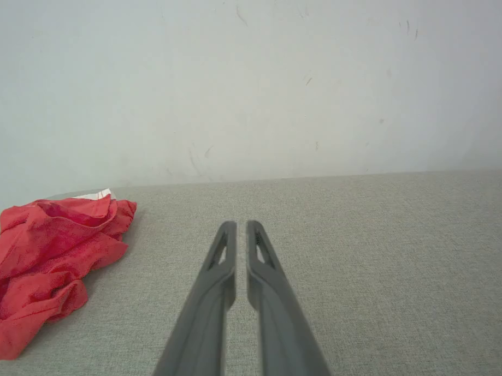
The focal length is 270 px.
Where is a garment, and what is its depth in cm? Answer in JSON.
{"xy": [45, 268], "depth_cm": 24.5}
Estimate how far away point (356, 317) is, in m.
0.225
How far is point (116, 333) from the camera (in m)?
0.227
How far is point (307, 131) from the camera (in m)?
0.550
